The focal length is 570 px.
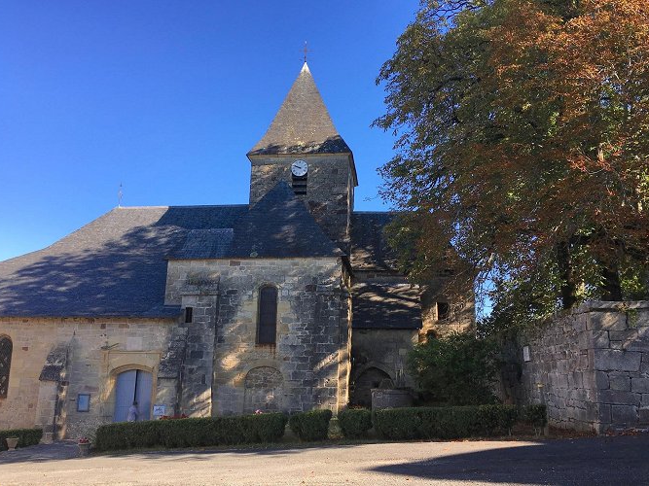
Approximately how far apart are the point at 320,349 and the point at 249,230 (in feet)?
16.5

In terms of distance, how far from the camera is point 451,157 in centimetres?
1514

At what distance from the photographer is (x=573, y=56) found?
38.3ft

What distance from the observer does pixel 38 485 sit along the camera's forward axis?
950 cm

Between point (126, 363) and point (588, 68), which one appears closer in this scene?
point (588, 68)

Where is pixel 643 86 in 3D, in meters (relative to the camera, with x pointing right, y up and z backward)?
(6.36, 3.13, -11.28)

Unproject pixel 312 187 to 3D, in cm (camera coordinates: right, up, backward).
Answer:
(-53, 254, -2575)

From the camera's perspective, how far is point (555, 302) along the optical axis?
63.3 ft

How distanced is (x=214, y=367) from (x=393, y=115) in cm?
1015

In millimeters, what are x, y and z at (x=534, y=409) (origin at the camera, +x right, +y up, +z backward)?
(4682, -3717, -12621)

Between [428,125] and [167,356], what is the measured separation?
11.0 meters

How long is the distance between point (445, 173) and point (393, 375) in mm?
8169

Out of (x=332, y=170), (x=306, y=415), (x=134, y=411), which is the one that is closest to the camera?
(x=306, y=415)

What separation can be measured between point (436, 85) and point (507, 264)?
21.1 ft

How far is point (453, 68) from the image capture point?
17.3 metres

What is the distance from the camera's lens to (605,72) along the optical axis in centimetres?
1152

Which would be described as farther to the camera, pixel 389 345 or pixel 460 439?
pixel 389 345

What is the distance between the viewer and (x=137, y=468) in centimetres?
1096

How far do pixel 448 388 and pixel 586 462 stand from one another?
8176mm

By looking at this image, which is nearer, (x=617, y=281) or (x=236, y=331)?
(x=617, y=281)

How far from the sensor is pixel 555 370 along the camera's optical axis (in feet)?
42.4

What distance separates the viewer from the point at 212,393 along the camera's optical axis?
18178mm

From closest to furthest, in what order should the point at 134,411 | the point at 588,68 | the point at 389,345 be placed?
1. the point at 588,68
2. the point at 134,411
3. the point at 389,345
